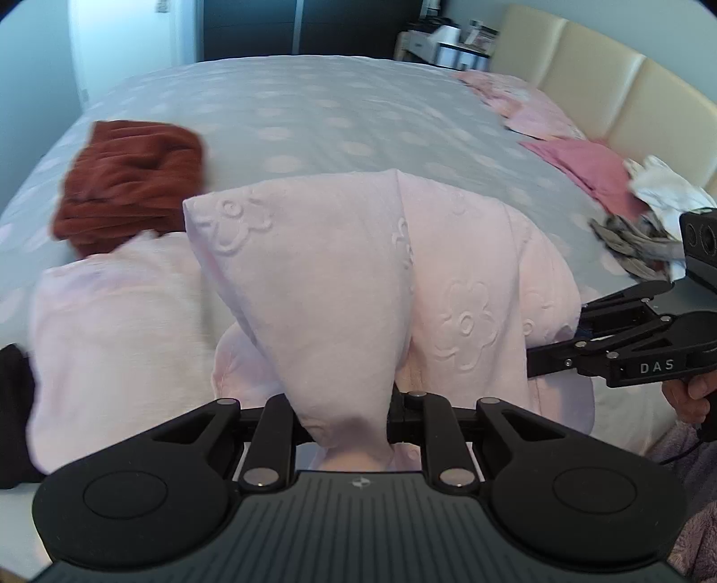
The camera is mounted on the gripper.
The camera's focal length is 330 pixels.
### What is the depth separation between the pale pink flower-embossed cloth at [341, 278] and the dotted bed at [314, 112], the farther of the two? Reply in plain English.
66 centimetres more distance.

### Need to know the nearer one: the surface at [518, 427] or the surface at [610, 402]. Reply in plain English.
Going with the surface at [518, 427].

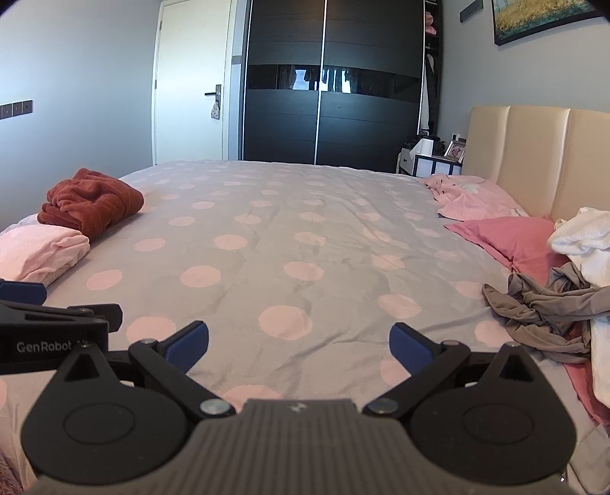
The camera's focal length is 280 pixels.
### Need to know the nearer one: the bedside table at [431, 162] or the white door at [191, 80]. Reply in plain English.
Going with the bedside table.

